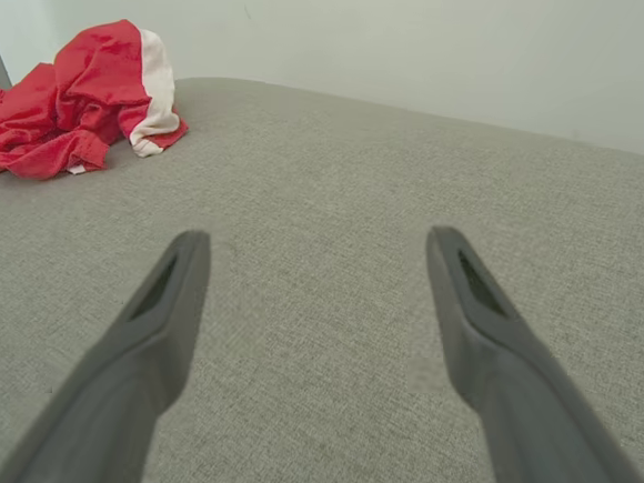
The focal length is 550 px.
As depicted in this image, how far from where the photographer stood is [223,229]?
0.328m

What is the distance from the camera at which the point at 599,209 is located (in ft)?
1.012

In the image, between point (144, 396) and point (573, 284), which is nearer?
point (144, 396)

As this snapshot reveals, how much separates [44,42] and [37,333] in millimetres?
1042

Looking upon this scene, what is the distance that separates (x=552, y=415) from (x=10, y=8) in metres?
1.275

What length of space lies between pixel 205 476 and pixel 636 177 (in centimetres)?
30.6

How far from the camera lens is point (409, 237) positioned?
299mm

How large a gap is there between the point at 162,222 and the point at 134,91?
16.3 centimetres

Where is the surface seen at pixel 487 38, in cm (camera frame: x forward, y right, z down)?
(58.2, 18.1, -22.2)

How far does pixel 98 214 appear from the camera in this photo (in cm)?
36.3

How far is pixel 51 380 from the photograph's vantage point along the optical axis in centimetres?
25.9

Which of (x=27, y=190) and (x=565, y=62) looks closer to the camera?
(x=27, y=190)

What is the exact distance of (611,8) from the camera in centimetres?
49.7

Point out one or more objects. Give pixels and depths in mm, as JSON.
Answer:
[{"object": "garment", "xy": [64, 103], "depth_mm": 437}]

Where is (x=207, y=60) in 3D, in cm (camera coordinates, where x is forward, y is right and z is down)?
(86.5, -18.2, -28.9)

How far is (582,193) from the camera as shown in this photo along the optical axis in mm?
325

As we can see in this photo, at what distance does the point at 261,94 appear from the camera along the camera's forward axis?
0.539 m

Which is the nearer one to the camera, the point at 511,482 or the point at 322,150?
the point at 511,482
